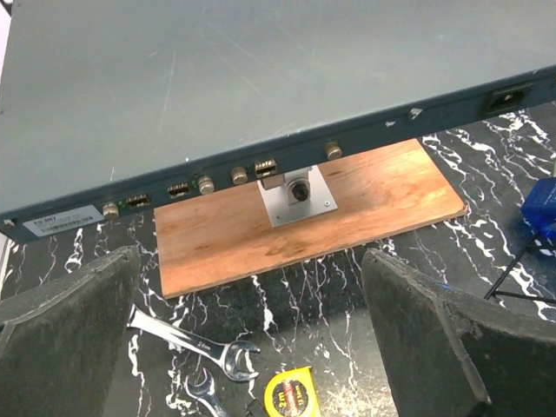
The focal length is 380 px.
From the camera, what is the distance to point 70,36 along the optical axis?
319 mm

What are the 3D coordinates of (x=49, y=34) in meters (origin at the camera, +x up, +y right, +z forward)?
(0.157, -0.206, 0.323)

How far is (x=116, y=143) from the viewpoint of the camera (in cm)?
25.0

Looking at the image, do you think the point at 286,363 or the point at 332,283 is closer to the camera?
the point at 286,363

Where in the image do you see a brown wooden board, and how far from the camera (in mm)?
(380,192), 569 mm

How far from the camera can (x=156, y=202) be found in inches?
10.44

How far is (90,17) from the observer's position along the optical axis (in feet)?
1.087

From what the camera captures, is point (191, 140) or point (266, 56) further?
point (266, 56)

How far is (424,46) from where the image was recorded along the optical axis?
0.280m

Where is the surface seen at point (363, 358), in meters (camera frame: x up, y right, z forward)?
(-0.176, 0.100, 0.443)

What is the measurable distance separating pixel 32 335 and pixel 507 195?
620 mm

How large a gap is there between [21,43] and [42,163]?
153 mm

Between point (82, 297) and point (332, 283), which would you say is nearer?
point (82, 297)

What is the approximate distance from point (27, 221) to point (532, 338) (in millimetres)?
277

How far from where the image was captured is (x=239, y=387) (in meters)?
0.434

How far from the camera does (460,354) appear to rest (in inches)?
3.26

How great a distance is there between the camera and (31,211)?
9.20 inches

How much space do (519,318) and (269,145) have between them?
0.185m
